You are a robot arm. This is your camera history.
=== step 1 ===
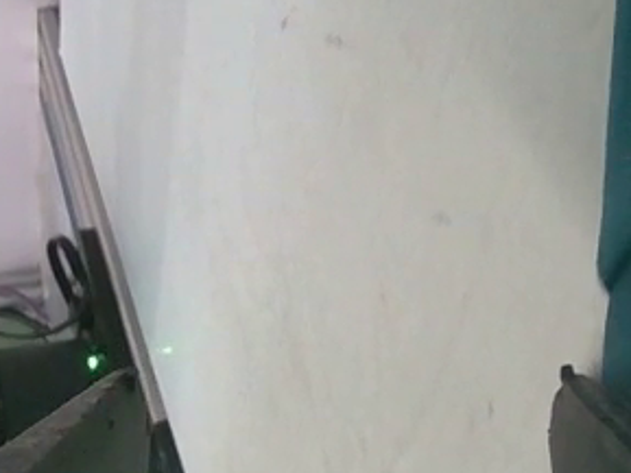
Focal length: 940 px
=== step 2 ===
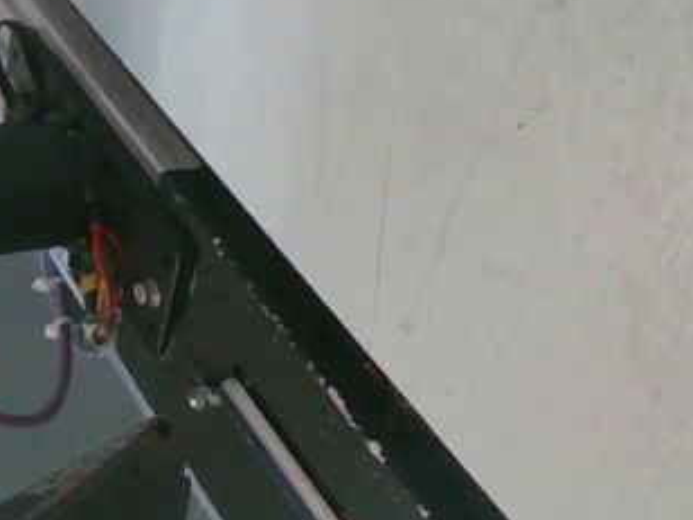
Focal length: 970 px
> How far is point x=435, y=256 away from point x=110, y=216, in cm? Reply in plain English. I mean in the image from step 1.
Looks like 37.2 cm.
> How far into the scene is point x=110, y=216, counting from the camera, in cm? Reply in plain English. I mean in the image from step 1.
About 53.4 cm from the camera.
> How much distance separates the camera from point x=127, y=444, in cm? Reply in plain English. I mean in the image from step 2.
It's 12.9 cm away.
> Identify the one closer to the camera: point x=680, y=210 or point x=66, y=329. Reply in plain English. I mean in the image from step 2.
point x=680, y=210
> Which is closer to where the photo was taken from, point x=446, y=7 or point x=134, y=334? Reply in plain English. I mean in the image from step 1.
That's point x=446, y=7.
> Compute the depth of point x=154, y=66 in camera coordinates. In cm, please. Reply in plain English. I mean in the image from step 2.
Roughly 45.5 cm from the viewpoint.
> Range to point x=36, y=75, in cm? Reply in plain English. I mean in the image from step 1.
Point x=36, y=75 sits about 74.4 cm away.
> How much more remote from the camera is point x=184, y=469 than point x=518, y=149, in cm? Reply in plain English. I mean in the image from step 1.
26.5 cm more distance.
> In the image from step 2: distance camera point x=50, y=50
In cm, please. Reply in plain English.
Depth: 52.5 cm.
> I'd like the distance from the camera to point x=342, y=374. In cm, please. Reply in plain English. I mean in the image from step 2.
37.6 cm, roughly.
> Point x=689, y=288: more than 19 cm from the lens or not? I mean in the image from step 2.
Yes.
